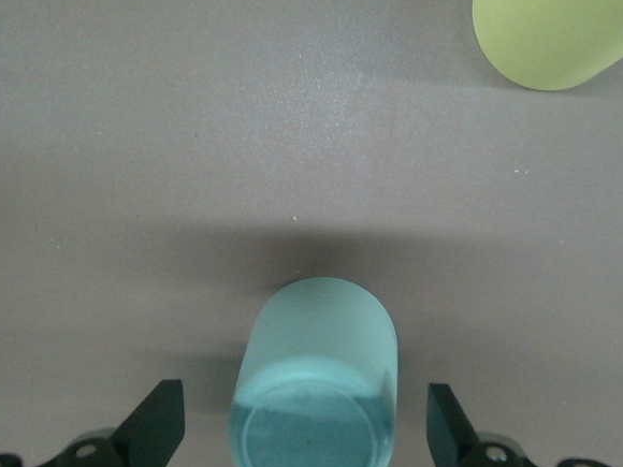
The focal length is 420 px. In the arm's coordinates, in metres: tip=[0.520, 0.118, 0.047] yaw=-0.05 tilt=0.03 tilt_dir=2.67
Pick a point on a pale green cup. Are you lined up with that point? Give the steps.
Pale green cup: pixel (315, 395)
Where the gripper would land: (309, 393)
Error right in the picture ~ 0.004 m
Error up in the picture ~ 0.015 m
Picture right, in the arm's axes = (cos(yaw), sin(yaw)) = (cos(-0.05), sin(-0.05)) = (0.999, -0.050)
Picture up, in the arm's axes = (-sin(yaw), cos(yaw)) = (0.050, 0.999)
Move = error right * picture right + error up * picture up = 0.004 * (0.999, -0.050) + 0.015 * (0.050, 0.999) = (0.005, 0.015) m
Goal = tip + move = (0.520, 0.118) + (0.005, 0.015) = (0.525, 0.133) m
Distance to move = sqrt(0.005**2 + 0.015**2) = 0.016 m
Lined up (within 0.02 m)? 0.016 < 0.02, so yes
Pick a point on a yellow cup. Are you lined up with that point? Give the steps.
Yellow cup: pixel (565, 31)
Where the gripper would land: (309, 393)
Error right in the picture ~ 0.095 m
Error up in the picture ~ 0.137 m
Picture right, in the arm's axes = (cos(yaw), sin(yaw)) = (cos(-0.05), sin(-0.05)) = (0.999, -0.050)
Picture up, in the arm's axes = (-sin(yaw), cos(yaw)) = (0.050, 0.999)
Move = error right * picture right + error up * picture up = 0.095 * (0.999, -0.050) + 0.137 * (0.050, 0.999) = (0.102, 0.132) m
Goal = tip + move = (0.520, 0.118) + (0.102, 0.132) = (0.622, 0.250) m
Distance to move = sqrt(0.102**2 + 0.132**2) = 0.167 m
Lined up (within 0.02 m)? 0.167 >= 0.02, so no
